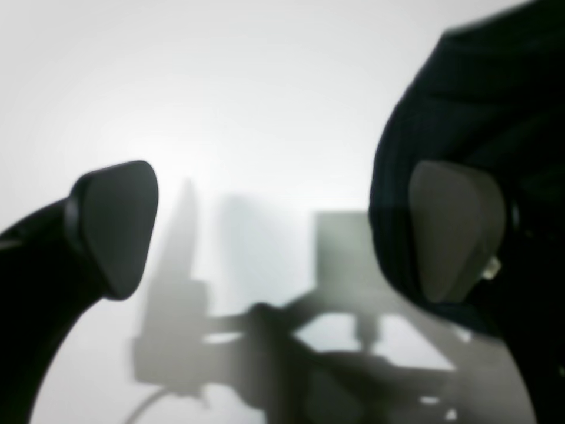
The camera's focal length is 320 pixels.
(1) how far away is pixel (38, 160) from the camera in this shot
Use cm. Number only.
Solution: 16.3
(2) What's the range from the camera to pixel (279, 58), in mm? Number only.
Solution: 148
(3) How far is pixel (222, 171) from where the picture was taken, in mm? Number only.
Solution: 153
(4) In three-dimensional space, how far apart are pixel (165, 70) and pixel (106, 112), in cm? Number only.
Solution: 3.6
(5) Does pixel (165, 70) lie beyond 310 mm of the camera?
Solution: No.
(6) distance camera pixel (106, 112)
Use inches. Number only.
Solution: 6.3
